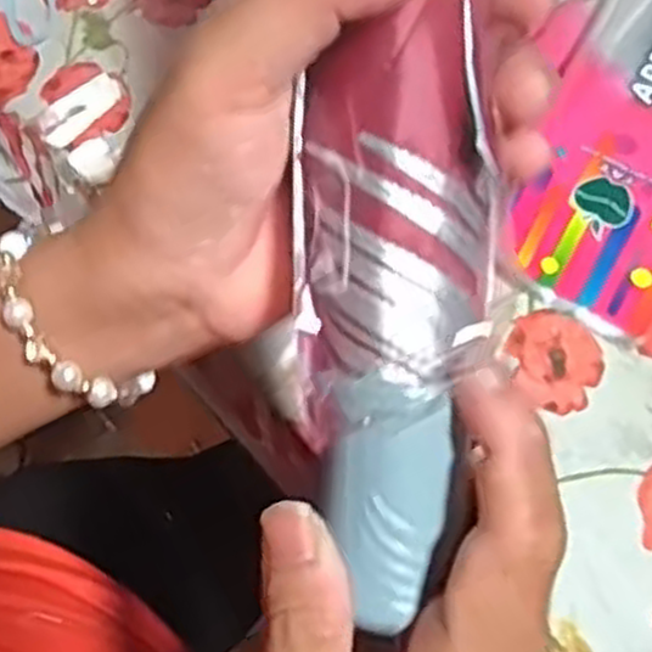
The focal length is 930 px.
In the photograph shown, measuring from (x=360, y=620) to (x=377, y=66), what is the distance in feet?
0.410

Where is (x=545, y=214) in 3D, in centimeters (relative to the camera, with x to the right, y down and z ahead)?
(8.7, -4.6, 38.8)

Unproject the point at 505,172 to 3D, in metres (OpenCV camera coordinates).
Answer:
(0.041, -0.036, 0.220)

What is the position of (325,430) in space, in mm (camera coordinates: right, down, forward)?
(-1, 24, 217)

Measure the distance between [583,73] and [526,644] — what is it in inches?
11.00

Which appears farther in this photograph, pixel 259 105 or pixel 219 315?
pixel 219 315

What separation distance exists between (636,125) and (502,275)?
0.093 meters

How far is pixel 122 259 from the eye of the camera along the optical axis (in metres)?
0.224

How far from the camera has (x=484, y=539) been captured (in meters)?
0.200

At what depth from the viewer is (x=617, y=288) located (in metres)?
0.383

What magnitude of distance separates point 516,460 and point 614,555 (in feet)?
0.567

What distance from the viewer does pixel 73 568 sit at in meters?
0.380

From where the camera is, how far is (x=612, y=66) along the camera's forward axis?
0.411 m

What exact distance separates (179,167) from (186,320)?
0.141 ft

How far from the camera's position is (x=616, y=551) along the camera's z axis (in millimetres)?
352

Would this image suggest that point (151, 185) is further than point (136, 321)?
No

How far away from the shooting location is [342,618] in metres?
0.207

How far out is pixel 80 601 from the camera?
36.5 centimetres

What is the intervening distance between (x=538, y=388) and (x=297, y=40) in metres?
0.210

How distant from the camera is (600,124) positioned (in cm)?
40.3
